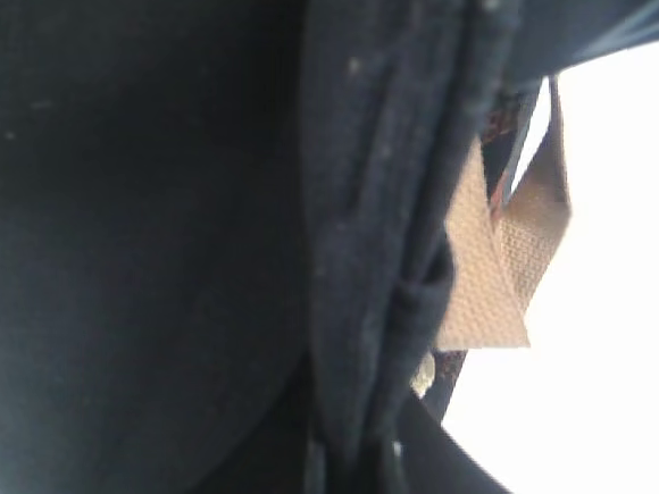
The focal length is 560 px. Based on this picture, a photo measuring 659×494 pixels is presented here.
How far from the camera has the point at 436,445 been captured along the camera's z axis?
8.1 centimetres

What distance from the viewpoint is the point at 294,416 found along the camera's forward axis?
0.290ft

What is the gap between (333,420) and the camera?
0.09m

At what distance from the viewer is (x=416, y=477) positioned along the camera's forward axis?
0.235ft

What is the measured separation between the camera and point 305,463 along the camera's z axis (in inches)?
2.96

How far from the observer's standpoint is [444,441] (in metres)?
0.08

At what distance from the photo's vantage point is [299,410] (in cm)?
9.0

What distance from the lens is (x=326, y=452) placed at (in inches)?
3.16
